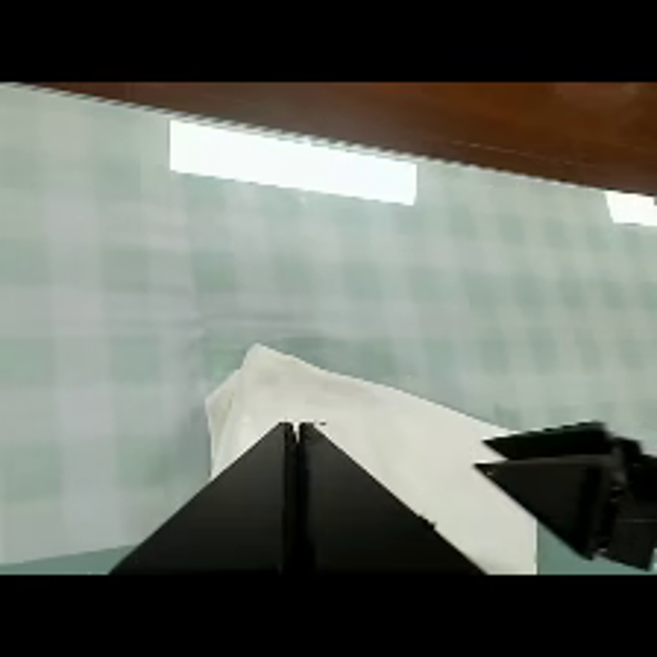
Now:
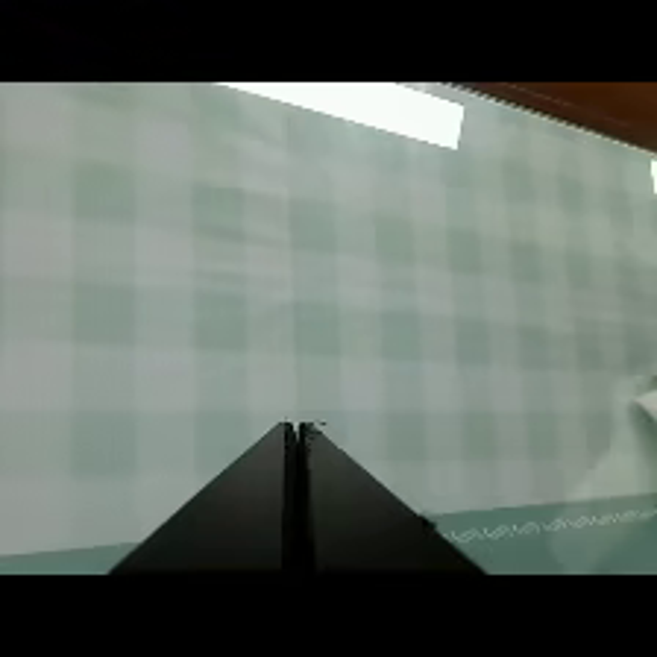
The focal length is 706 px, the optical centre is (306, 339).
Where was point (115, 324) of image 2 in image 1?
[41, 372]
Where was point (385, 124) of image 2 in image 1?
[274, 179]
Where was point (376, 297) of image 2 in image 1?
[282, 326]
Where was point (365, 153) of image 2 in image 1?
[258, 205]
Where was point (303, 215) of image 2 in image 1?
[205, 263]
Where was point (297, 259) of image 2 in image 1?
[203, 301]
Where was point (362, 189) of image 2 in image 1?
[258, 235]
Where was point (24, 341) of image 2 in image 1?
out of view
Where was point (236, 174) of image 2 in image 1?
[139, 235]
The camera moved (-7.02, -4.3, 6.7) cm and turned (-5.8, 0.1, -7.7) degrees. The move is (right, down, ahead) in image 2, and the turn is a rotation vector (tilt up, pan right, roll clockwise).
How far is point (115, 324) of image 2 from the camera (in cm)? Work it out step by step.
In image 1: (41, 372)
Lens distortion: small
With the camera's turn undone = (41, 372) rotated by (5.8, -0.1, 7.7) degrees = (42, 265)
Shift in x = 42 − 115 = -73 px
Pixels from centre = 42 − 306 = -264 px
Depth = (focal length × move right − pixels from centre × move ahead) ÷ shift = (706 × (-7.02) − (-264) × 6.7) ÷ (-73) = (-4956.12 − (-1768.8)) ÷ (-73) = -3187.32 ÷ (-73) = 43.7 cm
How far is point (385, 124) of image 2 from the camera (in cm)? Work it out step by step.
In image 1: (274, 179)
Lens distortion: small
With the camera's turn undone = (274, 179) rotated by (5.8, -0.1, 7.7) degrees = (299, 99)
Shift in x = 299 − 385 = -86 px
Pixels from centre = 299 − 306 = -7 px
Depth = (focal length × move right − pixels from centre × move ahead) ÷ shift = (706 × (-7.02) − (-7) × 6.7) ÷ (-86) = (-4956.12 − (-46.9)) ÷ (-86) = -4909.22 ÷ (-86) = 57.1 cm
